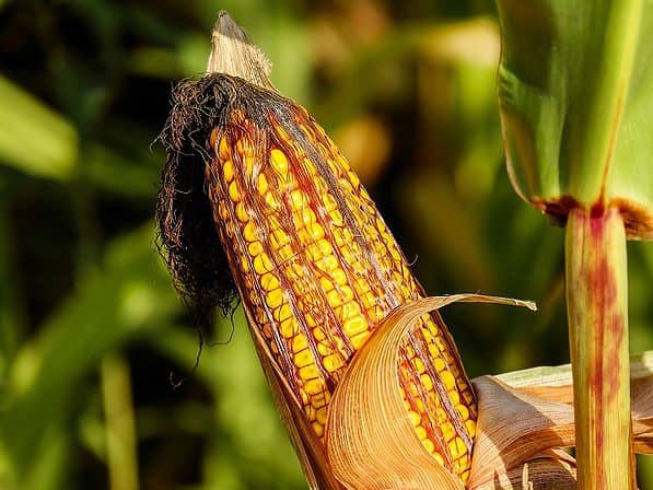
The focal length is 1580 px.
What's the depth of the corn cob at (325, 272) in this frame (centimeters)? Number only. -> 61.3
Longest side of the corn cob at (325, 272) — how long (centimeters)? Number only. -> 16.9
